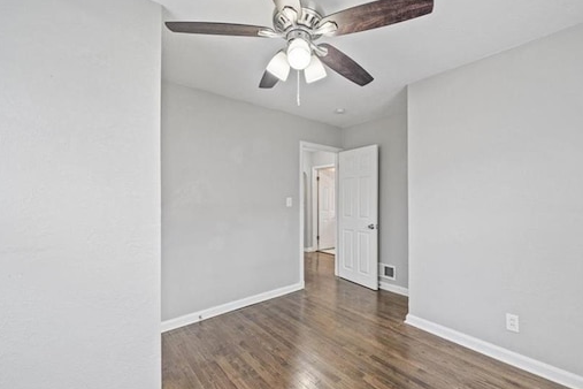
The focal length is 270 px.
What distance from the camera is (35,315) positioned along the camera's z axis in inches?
54.5

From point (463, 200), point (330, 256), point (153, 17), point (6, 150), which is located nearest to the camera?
point (6, 150)

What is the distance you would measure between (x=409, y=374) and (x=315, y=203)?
200 inches

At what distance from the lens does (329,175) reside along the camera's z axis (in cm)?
698

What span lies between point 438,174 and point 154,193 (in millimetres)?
2326

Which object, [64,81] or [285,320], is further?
[285,320]

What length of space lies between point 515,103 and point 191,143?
2.93m

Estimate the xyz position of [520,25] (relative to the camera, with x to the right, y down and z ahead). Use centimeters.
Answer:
(155, -113, 176)

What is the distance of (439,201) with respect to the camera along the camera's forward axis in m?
2.42

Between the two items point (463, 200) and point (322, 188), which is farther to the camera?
point (322, 188)

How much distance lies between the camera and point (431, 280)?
8.00 feet

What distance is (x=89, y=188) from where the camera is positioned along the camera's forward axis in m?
1.54

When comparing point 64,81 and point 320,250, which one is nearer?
point 64,81

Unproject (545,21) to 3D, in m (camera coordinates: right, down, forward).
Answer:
(1.68, -1.13, 1.70)

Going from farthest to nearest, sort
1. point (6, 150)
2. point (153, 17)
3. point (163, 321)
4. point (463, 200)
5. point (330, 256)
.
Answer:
point (330, 256) > point (163, 321) > point (463, 200) > point (153, 17) > point (6, 150)

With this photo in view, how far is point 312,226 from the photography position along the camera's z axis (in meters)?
6.72

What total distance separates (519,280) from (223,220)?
9.31ft

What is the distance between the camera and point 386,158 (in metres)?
3.78

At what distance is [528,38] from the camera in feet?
6.18

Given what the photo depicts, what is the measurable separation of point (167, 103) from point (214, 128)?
19.4 inches

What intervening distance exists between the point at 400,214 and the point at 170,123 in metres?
2.94

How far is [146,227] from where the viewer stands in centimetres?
167

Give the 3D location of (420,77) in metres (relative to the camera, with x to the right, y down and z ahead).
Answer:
(1.25, -1.11, 2.57)
